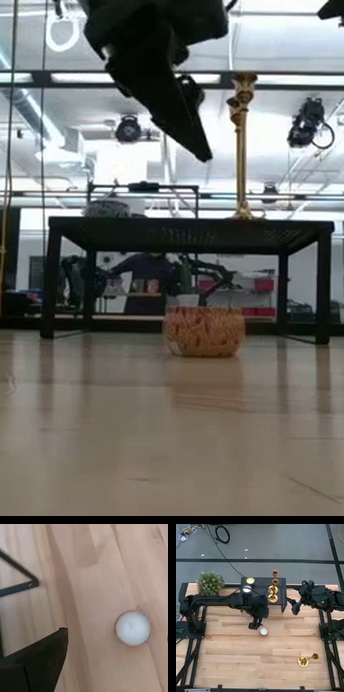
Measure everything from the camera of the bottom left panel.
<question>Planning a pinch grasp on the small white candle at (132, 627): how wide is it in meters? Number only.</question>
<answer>0.057</answer>
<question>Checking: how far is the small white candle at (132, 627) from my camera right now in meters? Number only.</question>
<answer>0.250</answer>
